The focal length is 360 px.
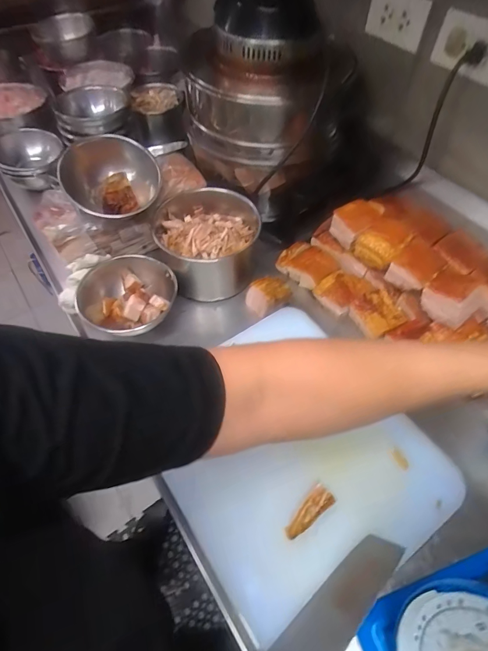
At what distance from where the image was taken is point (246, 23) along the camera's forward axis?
580mm

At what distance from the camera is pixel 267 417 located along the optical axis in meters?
0.287

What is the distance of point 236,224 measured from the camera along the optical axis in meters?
0.715

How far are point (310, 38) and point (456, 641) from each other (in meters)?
0.826

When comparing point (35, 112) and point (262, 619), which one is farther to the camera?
point (35, 112)

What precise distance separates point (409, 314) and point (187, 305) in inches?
16.22

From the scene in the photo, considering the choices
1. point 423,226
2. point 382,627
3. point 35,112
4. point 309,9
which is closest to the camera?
point 382,627

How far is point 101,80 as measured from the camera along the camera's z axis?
107.3 cm

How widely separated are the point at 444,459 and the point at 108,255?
65.4cm

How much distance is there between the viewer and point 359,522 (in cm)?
49.3

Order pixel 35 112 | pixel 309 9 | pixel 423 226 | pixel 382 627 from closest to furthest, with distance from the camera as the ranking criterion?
pixel 382 627 → pixel 309 9 → pixel 423 226 → pixel 35 112

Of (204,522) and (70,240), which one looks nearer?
(204,522)

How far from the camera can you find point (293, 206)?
29.78 inches

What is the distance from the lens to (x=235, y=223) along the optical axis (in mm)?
716

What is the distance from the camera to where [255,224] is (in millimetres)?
704

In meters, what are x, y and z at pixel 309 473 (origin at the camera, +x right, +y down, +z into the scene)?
(0.095, 0.214, 0.522)

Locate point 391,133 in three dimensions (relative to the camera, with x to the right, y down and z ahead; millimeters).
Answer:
(287, -375, 701)

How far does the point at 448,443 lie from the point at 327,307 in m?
0.307

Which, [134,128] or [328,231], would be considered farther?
[134,128]

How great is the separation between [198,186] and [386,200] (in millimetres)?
372

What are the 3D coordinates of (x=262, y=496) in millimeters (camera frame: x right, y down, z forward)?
(27, 245, 515)

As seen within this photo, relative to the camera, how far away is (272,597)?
18.29 inches

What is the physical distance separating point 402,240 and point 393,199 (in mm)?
107
